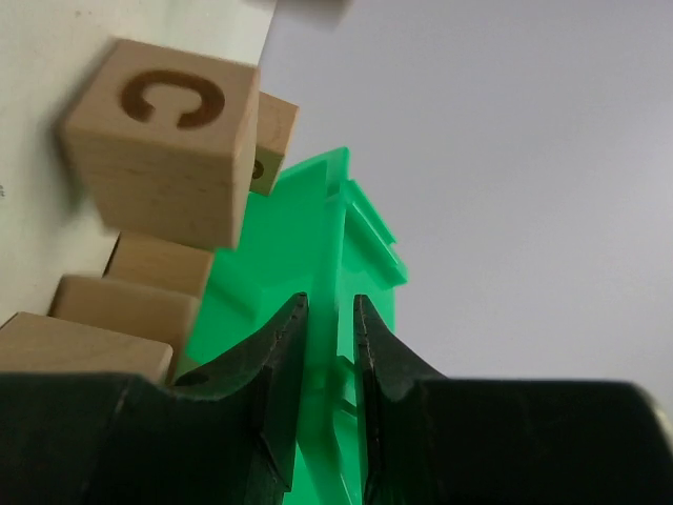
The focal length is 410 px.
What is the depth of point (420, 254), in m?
0.642
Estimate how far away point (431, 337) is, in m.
0.702
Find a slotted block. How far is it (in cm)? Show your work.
Position in the image: (277, 118)
Edge pixels: (270, 193), (279, 99)
Apparent span = √((279 − 270)² + (193 − 99)²) = 94 px
Actual span ≈ 4.1 cm
Distance = focal length × actual span / apparent span = 410 × 4.1 / 94 = 17.9 cm
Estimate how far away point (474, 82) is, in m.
0.560
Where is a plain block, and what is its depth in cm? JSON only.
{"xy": [141, 310], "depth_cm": 10.9}
